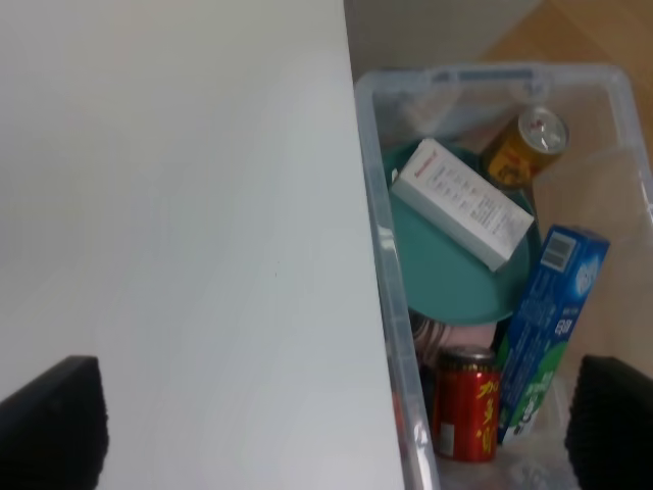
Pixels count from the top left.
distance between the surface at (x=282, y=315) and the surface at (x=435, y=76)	0.26 m.
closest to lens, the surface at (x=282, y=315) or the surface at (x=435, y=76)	The surface at (x=282, y=315).
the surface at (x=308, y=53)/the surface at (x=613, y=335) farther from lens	The surface at (x=613, y=335).
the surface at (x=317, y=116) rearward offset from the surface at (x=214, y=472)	0.07 m.
